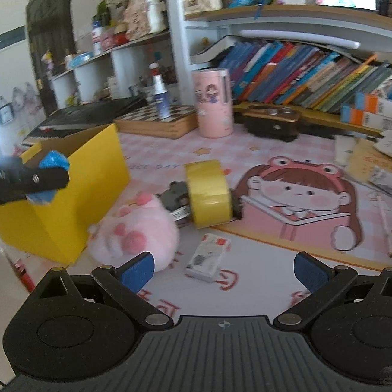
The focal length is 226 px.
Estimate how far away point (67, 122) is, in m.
0.836
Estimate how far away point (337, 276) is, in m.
0.080
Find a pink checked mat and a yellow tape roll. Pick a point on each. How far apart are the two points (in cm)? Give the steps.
Pink checked mat: at (261, 145), depth ≈ 48.6 cm
Yellow tape roll: at (209, 193), depth ≈ 24.9 cm
Offset across the image ≈ 15.3 cm
Depth offset = 48.6 - 24.9 = 23.7 cm
Total distance = √(offset across the image² + depth offset²) = √(15.3² + 23.7²) = 28.2 cm
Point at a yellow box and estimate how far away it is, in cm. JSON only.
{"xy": [89, 187], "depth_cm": 29.8}
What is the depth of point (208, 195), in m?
0.248
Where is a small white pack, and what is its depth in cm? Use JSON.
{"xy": [207, 257], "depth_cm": 24.3}
